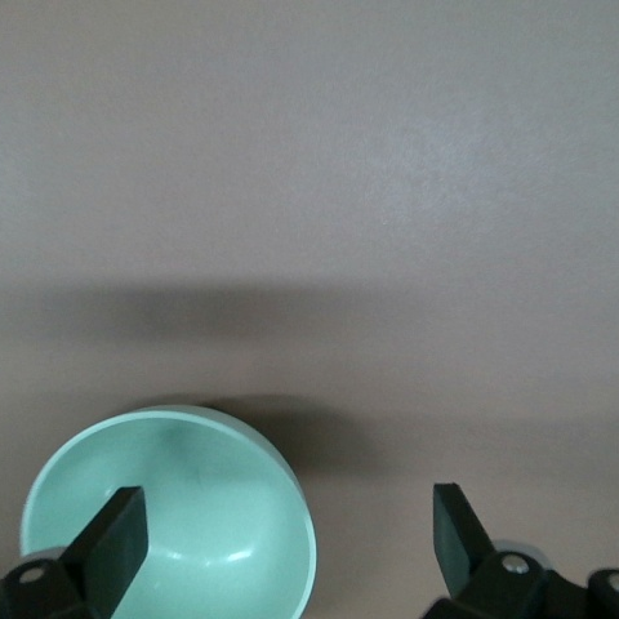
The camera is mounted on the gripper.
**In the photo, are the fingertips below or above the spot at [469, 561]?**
Above

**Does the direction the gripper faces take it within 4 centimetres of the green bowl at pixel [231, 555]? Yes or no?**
No

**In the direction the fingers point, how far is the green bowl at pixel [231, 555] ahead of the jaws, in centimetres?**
9.7 centimetres

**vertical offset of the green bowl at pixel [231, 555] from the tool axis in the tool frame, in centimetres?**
Down: 8.4 centimetres

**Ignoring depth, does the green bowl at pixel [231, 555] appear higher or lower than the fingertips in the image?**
Lower

